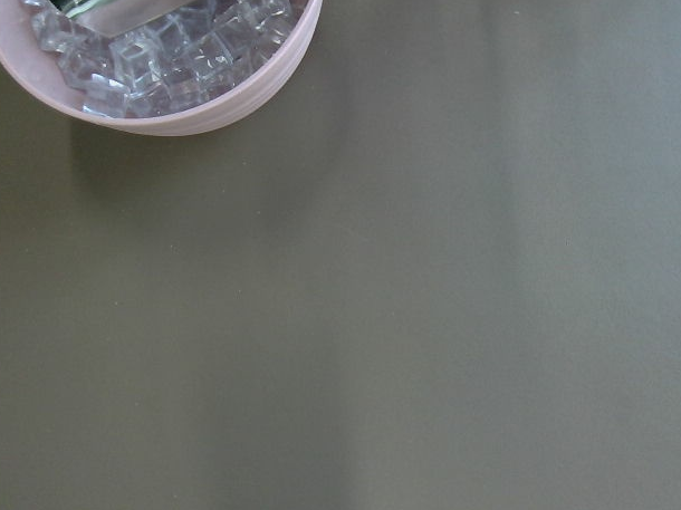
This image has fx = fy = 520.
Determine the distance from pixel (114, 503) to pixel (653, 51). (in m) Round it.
They're about 0.46 meters apart.
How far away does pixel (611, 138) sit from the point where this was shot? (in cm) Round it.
The camera is 33 centimeters from pixel (611, 138).
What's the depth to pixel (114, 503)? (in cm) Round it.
Approximately 34 centimeters.
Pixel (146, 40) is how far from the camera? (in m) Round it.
The camera is 0.31 meters from pixel (146, 40).
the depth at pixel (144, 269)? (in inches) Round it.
14 inches.
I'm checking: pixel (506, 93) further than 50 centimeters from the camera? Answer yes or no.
No
